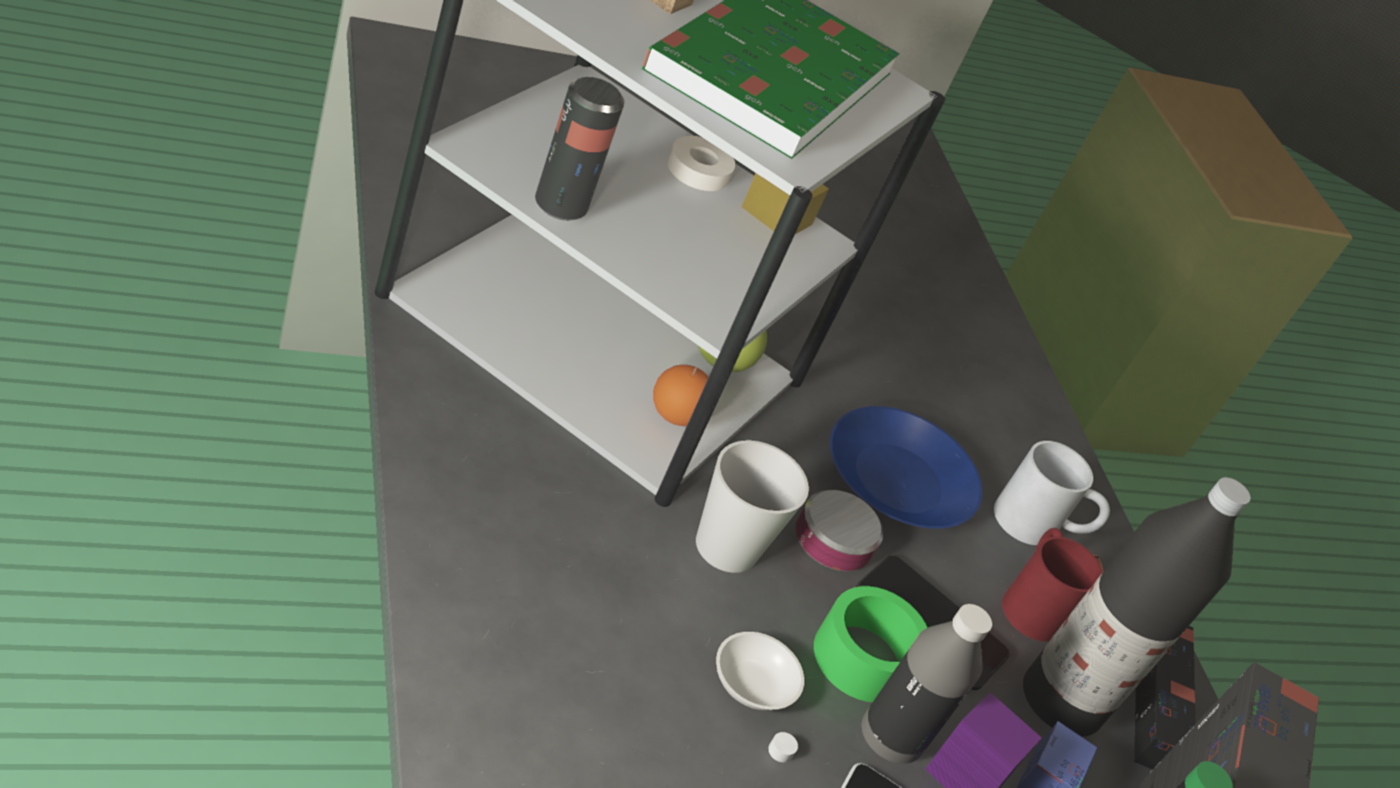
Query: What's the 3D distance the can near (579, 148) to the block near (983, 748)?
[A] 6 feet
[B] 2 feet
[C] 4 feet
[D] 1 foot
Result: B
Query: How far from point (1157, 756) is point (524, 113)?
[A] 2 feet
[B] 5 feet
[C] 3 feet
[D] 10 feet
Result: C
Query: Camera distance of the block near (983, 748)?
[A] 2 feet
[B] 4 feet
Result: B
Query: Can you tell how far the can near (579, 148) is from the camera?
[A] 22 feet
[B] 10 feet
[C] 5 feet
Result: C
